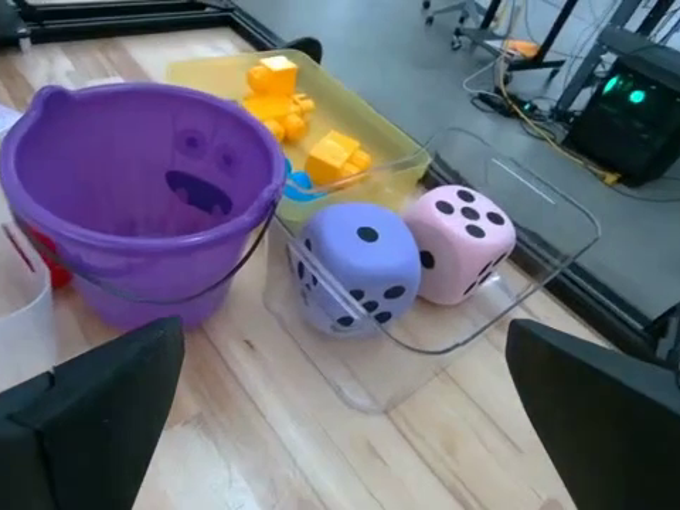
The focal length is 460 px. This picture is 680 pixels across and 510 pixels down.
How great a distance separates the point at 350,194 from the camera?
0.422m

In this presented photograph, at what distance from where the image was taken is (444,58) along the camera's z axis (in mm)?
3271

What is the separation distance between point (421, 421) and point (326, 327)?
0.327 feet

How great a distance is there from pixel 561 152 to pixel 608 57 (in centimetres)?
57.0

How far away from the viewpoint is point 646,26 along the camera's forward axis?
9.013 ft

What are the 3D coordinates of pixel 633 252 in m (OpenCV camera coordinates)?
(1.321, -0.009, 2.177)

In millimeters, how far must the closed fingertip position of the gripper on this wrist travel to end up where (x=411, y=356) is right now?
166

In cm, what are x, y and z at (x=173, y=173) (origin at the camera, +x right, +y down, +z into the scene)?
(-13.7, -6.7, 36.8)

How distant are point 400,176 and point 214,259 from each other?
25.5 centimetres

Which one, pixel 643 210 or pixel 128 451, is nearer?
pixel 128 451

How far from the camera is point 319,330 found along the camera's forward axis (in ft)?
1.230

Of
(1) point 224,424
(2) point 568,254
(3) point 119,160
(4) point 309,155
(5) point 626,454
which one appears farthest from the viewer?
(4) point 309,155

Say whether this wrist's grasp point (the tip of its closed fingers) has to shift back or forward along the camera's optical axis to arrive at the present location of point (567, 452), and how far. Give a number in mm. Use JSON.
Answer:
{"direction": "back", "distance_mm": 20}

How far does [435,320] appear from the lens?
424mm

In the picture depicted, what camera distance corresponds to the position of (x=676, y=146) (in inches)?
96.80

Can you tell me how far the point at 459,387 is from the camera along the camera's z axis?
0.382 m

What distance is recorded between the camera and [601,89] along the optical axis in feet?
8.298

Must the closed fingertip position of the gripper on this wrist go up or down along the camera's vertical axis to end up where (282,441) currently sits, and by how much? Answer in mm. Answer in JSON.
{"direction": "down", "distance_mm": 108}

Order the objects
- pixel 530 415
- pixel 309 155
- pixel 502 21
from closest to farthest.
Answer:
pixel 530 415 < pixel 309 155 < pixel 502 21

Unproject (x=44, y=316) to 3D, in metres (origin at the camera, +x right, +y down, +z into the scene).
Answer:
(-0.176, 0.037, 0.260)

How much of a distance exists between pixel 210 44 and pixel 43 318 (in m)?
0.564

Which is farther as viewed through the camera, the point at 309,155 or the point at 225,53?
the point at 225,53

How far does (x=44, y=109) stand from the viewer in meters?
0.276

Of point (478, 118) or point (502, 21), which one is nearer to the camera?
point (478, 118)

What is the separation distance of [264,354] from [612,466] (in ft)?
0.974

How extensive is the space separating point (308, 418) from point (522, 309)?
25.0cm

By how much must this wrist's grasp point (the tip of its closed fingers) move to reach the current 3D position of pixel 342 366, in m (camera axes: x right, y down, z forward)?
(-0.001, 0.068, 0.253)
